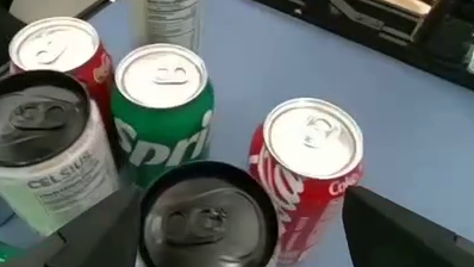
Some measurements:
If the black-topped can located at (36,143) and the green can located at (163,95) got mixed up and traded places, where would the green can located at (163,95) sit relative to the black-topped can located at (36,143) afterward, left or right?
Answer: left
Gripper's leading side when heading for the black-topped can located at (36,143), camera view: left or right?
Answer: left
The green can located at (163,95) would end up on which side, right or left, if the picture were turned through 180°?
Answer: right
